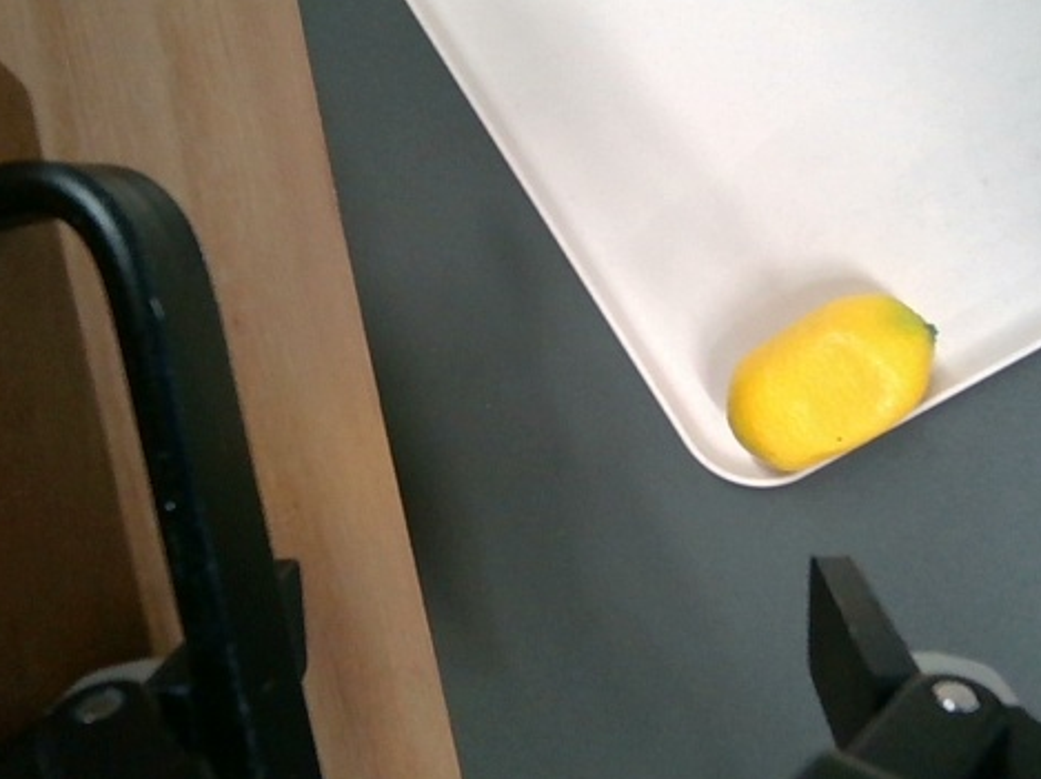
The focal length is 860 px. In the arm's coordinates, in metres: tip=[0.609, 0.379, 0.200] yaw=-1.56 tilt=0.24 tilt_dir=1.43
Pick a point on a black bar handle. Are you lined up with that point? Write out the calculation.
Black bar handle: at (249, 704)
Going straight down, the gripper lands at: (704, 357)
Offset right in the image ≈ -0.021 m
Offset up in the image ≈ 0.005 m, after correcting for the viewing angle (in raw pixels, the point is below the landing spot)
Image right, in the arm's axes = (cos(yaw), sin(yaw)) = (cos(-1.56), sin(-1.56)) = (0.011, -1.000)
Image up, in the arm's axes = (-sin(yaw), cos(yaw)) = (1.000, 0.011)
Move = offset right × image right + offset up × image up = -0.021 × (0.011, -1.000) + 0.005 × (1.000, 0.011) = (0.005, 0.021) m
Goal = tip + move = (0.609, 0.379) + (0.005, 0.021) = (0.614, 0.400) m
Distance to move = √(0.005² + 0.021²) = 0.022 m
Lined up (within 0.02 m)? 0.022 ≥ 0.02, so no
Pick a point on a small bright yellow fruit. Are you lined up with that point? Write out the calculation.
Small bright yellow fruit: at (842, 376)
Going straight down, the gripper lands at: (704, 357)
Offset right in the image ≈ 0.055 m
Offset up in the image ≈ 0.003 m
Image right, in the arm's axes = (cos(yaw), sin(yaw)) = (cos(-1.56), sin(-1.56)) = (0.011, -1.000)
Image up, in the arm's axes = (-sin(yaw), cos(yaw)) = (1.000, 0.011)
Move = offset right × image right + offset up × image up = 0.055 × (0.011, -1.000) + 0.003 × (1.000, 0.011) = (0.004, -0.055) m
Goal = tip + move = (0.609, 0.379) + (0.004, -0.055) = (0.613, 0.324) m
Distance to move = √(0.004² + (-0.055)²) = 0.055 m
Lined up (within 0.02 m)? 0.055 ≥ 0.02, so no
